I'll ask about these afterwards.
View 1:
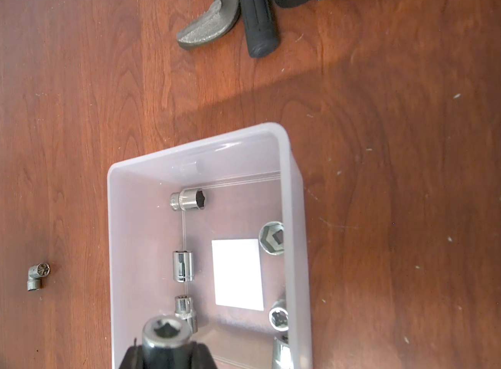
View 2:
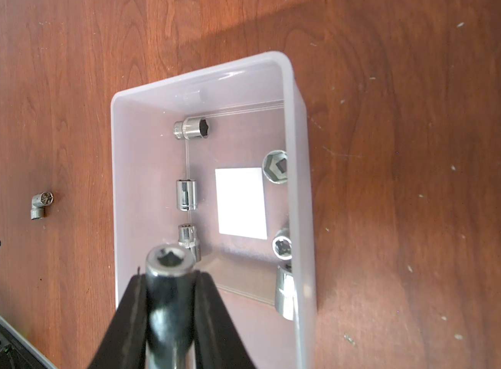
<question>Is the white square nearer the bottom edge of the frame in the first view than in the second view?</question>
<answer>yes</answer>
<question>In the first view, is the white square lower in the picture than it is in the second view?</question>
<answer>yes</answer>
